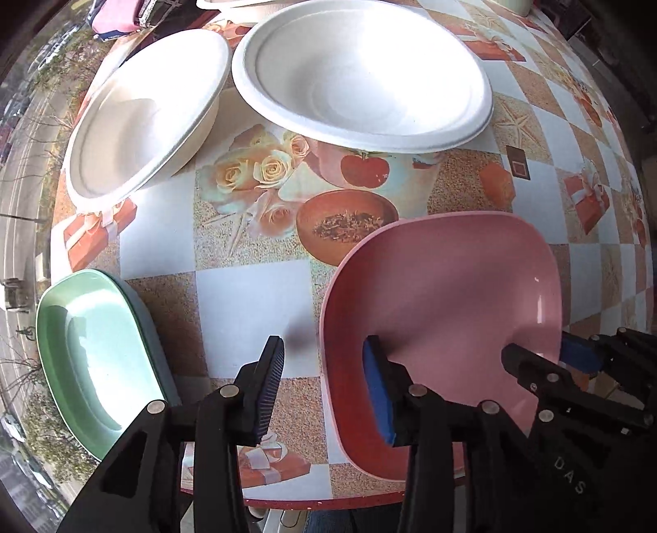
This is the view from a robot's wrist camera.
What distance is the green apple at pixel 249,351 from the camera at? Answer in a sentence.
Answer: This image doesn't seem to have a green apple in it.
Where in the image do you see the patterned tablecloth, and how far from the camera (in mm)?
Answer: 246,295, 151mm
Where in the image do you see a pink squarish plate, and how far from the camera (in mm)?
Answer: 447,308, 121mm
